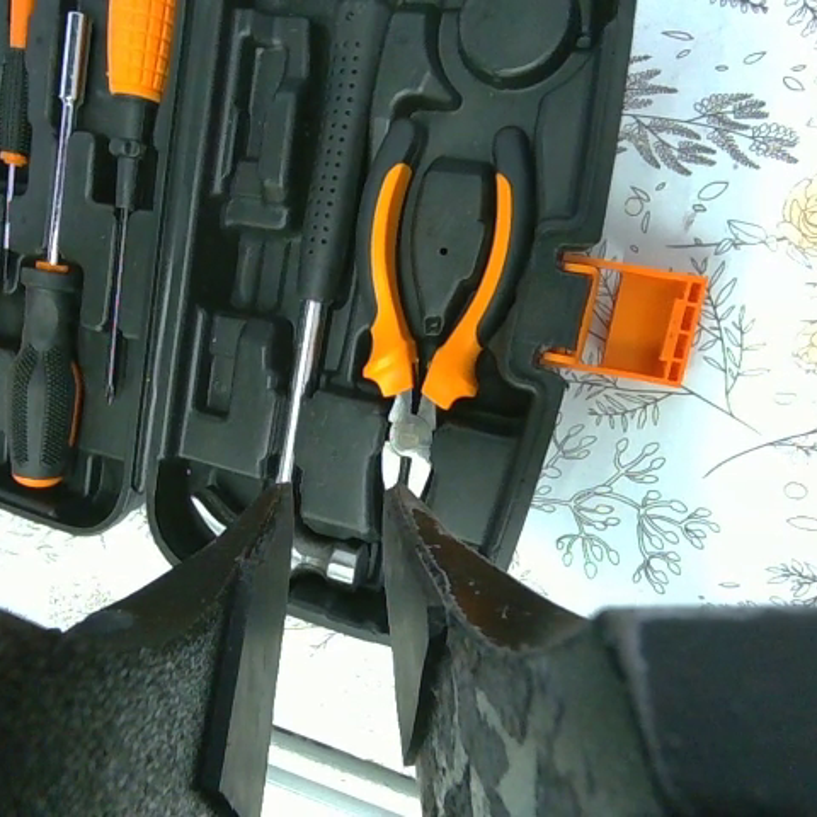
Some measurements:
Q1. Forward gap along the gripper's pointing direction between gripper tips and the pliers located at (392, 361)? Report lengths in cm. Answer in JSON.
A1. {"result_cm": 8.1}

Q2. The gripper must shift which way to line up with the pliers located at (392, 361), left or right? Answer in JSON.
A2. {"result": "right"}

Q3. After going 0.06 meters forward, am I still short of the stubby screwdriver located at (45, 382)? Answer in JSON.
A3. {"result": true}

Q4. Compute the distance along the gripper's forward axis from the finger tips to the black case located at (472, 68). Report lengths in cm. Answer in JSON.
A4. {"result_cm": 14.9}

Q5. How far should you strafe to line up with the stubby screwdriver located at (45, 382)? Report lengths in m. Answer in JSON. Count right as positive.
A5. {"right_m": -0.125}

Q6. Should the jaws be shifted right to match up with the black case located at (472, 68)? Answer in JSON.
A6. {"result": true}

